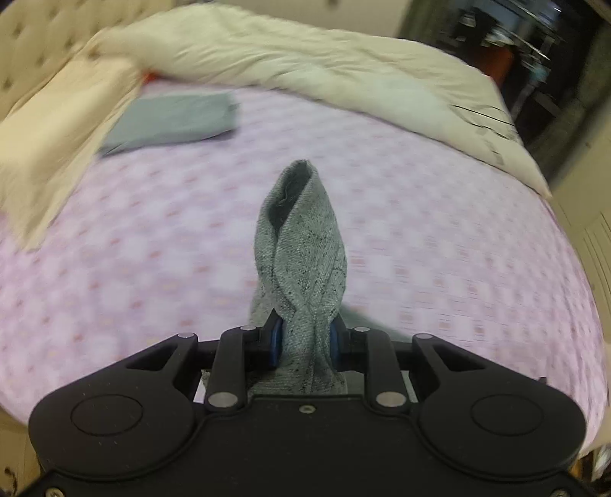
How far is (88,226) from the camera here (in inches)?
14.85

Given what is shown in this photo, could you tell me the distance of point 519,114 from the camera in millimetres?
1787

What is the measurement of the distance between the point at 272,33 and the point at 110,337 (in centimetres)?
122.3

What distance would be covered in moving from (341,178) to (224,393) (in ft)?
1.932

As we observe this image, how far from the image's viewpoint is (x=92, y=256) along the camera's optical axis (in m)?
0.353

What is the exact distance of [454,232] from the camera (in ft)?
2.041

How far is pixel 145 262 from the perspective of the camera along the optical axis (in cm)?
38.0

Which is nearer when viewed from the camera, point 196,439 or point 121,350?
point 196,439

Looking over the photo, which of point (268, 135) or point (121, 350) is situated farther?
point (268, 135)

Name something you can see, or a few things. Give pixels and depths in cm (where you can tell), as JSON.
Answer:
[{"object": "folded blue-grey garment", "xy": [172, 122], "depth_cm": 54.9}, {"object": "tufted cream headboard", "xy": [33, 39]}, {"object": "pink patterned bed sheet", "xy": [438, 213], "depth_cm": 64.1}, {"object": "cream duvet", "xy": [344, 69], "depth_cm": 86.8}, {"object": "grey knit pants", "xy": [301, 248], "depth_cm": 15.2}]

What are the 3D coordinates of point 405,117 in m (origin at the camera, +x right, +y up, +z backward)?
(0.302, 0.428, -0.804)

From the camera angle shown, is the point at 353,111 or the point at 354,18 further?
the point at 354,18

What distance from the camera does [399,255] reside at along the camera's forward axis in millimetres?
530

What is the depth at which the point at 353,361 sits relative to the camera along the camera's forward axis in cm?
9.7

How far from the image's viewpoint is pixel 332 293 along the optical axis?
5.84 inches

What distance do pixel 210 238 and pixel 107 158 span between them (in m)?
0.324

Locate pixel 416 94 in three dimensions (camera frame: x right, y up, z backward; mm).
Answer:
(395, 589, -898)

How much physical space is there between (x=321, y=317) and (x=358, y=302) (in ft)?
1.051
